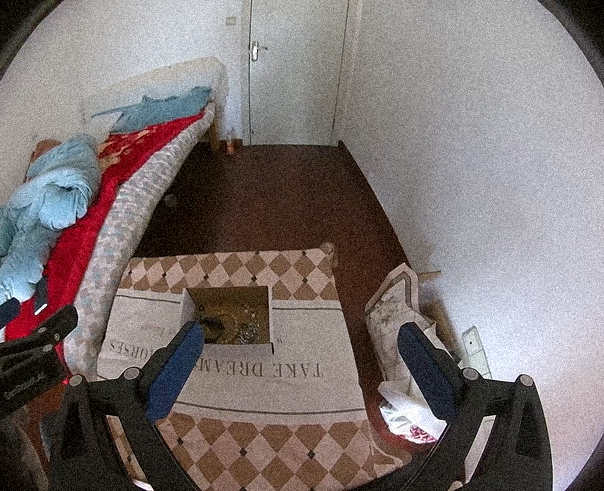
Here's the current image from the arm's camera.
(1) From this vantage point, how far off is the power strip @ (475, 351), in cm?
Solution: 59.1
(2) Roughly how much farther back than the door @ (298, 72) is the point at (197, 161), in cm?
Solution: 31.3
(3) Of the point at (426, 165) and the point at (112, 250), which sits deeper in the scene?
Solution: point at (426, 165)
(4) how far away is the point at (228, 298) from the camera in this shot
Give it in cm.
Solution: 47.1
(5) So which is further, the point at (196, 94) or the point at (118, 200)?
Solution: point at (196, 94)
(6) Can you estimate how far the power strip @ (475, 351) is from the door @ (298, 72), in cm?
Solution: 221.9
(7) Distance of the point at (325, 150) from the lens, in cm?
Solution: 210.2
